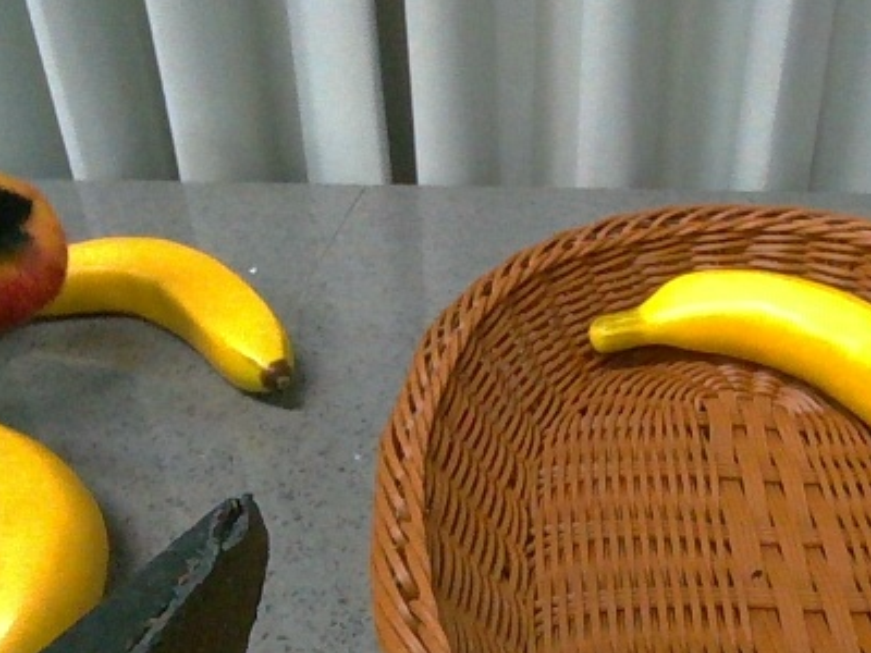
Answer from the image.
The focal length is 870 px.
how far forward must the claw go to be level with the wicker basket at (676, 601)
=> 120 mm
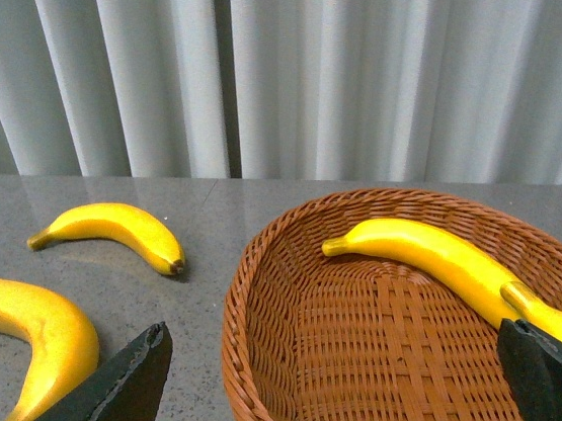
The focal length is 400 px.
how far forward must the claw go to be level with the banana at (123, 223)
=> 300 mm
